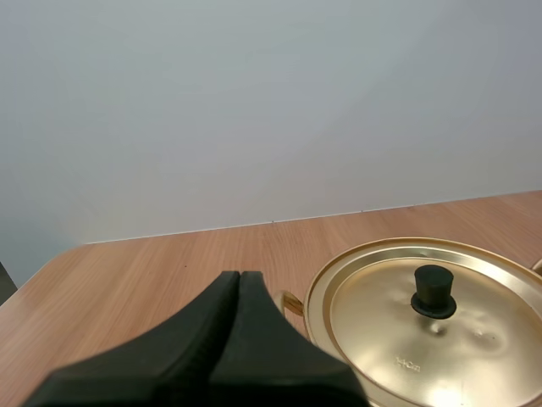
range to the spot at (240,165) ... 472 mm
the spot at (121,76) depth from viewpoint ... 414 mm
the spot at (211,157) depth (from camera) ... 464 mm
